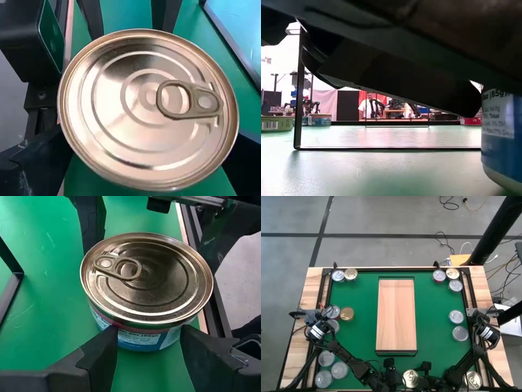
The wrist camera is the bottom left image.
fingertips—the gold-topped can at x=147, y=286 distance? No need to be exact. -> 3cm.
